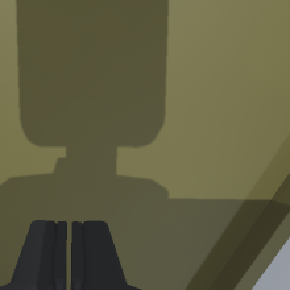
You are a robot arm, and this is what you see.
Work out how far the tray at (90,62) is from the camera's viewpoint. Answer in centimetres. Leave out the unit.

23.6

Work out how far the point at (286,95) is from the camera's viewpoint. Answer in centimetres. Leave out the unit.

25.2

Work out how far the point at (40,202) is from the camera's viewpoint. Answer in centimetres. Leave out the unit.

25.7

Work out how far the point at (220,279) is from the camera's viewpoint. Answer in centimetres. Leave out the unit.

27.8

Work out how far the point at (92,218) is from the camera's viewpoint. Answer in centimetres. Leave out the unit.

26.3

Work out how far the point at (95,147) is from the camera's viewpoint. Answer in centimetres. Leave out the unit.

25.0

